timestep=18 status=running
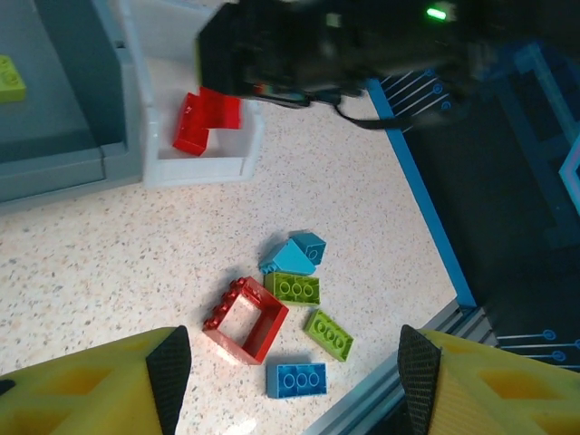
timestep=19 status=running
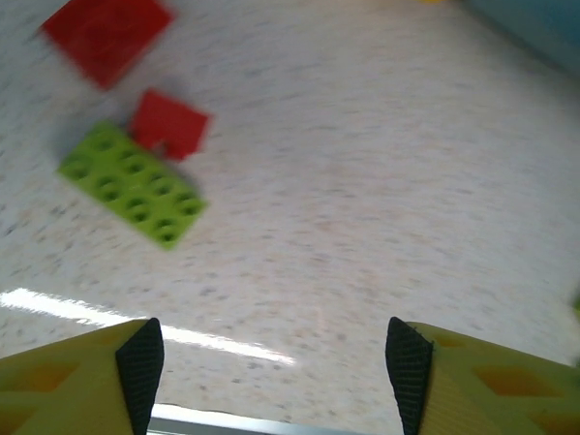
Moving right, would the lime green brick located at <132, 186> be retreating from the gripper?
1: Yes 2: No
2

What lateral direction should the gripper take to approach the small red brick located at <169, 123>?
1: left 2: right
1

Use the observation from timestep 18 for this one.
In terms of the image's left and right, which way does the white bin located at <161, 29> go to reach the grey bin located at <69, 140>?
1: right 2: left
2

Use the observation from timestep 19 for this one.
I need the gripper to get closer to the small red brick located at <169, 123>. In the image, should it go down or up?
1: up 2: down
1

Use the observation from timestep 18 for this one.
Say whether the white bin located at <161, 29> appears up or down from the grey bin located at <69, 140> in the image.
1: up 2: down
1

